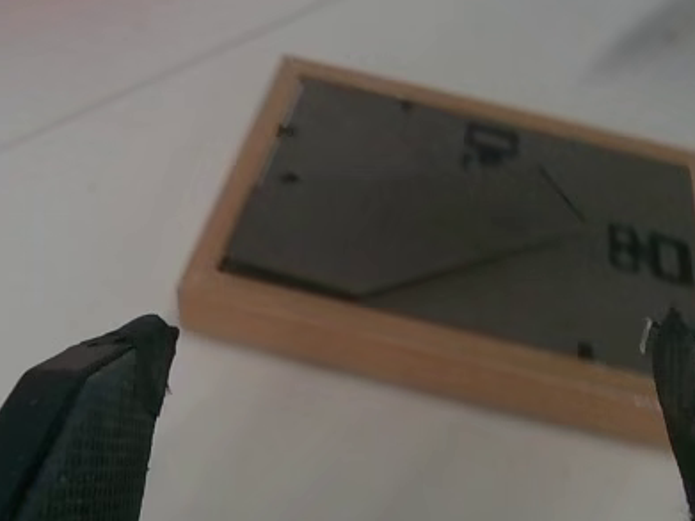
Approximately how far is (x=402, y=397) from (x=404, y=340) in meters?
0.020

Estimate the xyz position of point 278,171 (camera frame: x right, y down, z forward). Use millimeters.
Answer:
(-21, -27, 218)

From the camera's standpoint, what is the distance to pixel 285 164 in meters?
0.221

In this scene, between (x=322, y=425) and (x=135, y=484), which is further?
(x=322, y=425)

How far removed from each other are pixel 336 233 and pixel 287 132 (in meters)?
0.047

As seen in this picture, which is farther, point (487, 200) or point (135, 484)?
point (487, 200)

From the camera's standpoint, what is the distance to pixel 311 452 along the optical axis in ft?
0.600

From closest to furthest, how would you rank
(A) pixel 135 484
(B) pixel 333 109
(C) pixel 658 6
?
(A) pixel 135 484 → (B) pixel 333 109 → (C) pixel 658 6

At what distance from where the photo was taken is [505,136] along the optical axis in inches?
9.53

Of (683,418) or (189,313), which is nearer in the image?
(683,418)

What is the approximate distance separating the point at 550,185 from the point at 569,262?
0.105 ft

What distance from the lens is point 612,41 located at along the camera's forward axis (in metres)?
0.329

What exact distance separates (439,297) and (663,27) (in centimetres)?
23.2

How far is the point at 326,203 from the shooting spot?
21.1cm

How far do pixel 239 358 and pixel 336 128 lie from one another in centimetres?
8.5

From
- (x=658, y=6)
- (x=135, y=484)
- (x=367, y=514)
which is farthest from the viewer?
(x=658, y=6)

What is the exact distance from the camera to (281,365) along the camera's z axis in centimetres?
19.7

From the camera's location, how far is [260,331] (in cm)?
19.2

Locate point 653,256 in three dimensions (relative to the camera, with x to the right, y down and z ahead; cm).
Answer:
(9.4, -0.1, 21.5)

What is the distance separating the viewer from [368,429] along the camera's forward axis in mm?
188

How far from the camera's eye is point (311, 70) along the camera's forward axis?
251 millimetres

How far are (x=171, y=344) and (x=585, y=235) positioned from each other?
0.491 feet

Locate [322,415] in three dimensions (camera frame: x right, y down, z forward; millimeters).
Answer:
(-7, 42, 189)
